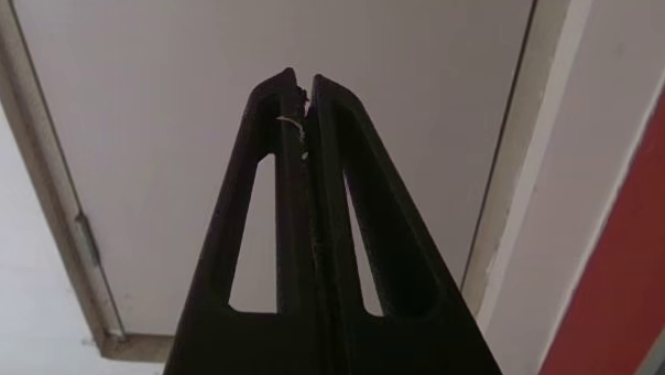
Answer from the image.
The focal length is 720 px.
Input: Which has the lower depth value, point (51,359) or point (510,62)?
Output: point (510,62)
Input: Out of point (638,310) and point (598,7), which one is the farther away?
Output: point (638,310)
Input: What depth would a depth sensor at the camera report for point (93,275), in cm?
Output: 101.0
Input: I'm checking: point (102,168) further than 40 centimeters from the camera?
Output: Yep
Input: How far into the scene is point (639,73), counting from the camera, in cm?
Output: 69.2
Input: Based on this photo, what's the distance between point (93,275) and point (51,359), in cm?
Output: 23.5
